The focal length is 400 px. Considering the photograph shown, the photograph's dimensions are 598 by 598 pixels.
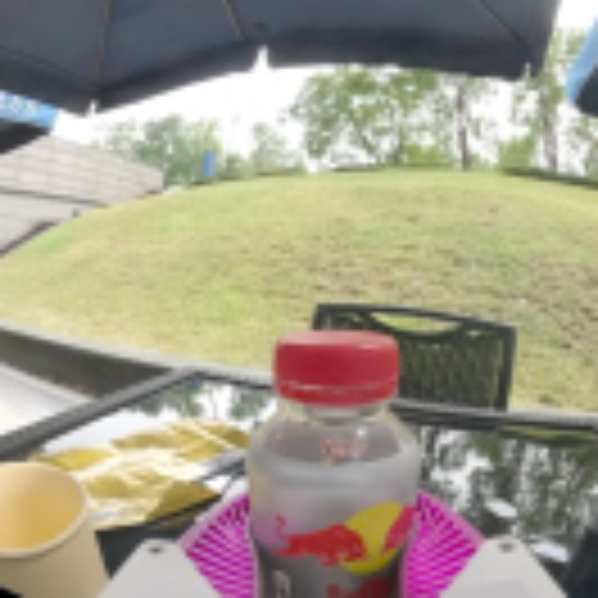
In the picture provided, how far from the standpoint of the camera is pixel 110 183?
5159 millimetres

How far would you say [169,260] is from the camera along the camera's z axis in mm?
3973

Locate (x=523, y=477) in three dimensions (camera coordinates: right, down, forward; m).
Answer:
(0.252, 0.198, 0.360)

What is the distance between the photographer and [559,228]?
10.687 ft

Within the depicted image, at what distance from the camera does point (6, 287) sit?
444.3cm

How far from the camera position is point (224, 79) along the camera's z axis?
179.4cm

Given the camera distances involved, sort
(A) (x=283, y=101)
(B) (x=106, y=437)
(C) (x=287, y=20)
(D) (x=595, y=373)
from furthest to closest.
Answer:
(A) (x=283, y=101)
(D) (x=595, y=373)
(C) (x=287, y=20)
(B) (x=106, y=437)

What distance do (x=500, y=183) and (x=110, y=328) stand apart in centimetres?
427.5

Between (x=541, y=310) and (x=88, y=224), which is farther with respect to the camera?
(x=88, y=224)

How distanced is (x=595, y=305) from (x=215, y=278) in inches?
135.07

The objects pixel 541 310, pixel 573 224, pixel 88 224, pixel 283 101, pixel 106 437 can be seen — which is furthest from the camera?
pixel 88 224

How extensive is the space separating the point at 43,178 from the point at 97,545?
20.602ft

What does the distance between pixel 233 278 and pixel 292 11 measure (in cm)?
250.0

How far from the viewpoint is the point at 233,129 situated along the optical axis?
4637mm

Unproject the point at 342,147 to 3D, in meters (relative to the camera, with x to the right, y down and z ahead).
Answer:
(0.464, -1.723, 4.238)

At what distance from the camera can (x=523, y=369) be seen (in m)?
2.466

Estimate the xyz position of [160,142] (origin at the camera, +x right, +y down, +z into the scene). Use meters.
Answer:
(-1.917, -2.176, 4.943)

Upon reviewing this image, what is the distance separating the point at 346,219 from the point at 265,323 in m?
1.419

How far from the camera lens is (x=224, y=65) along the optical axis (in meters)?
1.754

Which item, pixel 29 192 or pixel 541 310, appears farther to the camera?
pixel 29 192

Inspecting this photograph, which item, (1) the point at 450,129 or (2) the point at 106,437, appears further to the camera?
(1) the point at 450,129

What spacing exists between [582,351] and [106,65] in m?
3.797

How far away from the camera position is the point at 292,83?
431.6 centimetres
